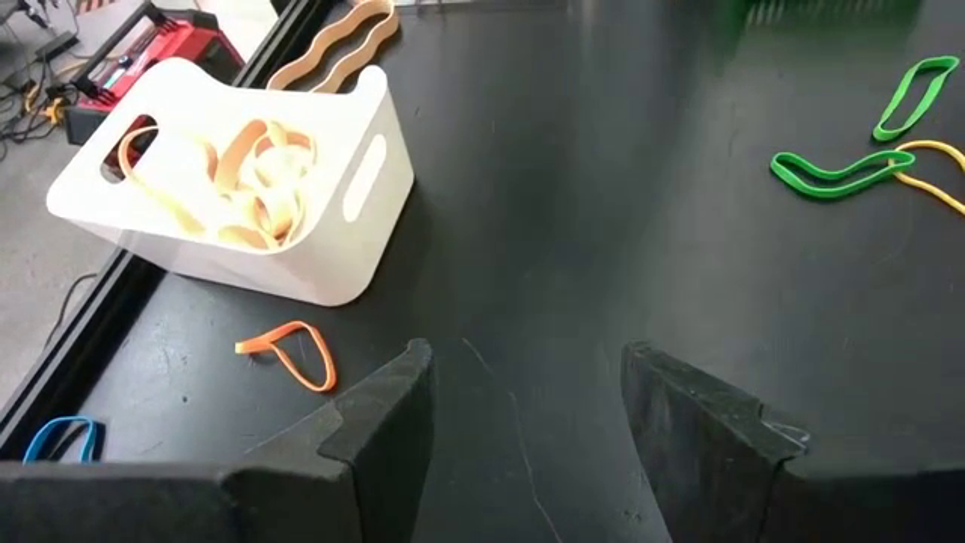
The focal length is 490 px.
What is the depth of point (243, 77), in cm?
43.2
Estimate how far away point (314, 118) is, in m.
0.349
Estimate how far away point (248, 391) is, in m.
0.300
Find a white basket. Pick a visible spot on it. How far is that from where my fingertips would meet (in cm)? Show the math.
Where the fingertips would meet: pixel (532, 361), depth ~ 11.0 cm
White basket: pixel (320, 270), depth ~ 27.3 cm
Forward = object depth - fingertip depth = 27.3 - 11.0 = 16.3 cm
Right of the fingertips ~ -10.3 cm
Down from the fingertips ~ -2.2 cm
Distance = sqrt(forward**2 + right**2 + down**2) = sqrt(16.3**2 + (-10.3)**2 + (-2.2)**2) = 19.4 cm
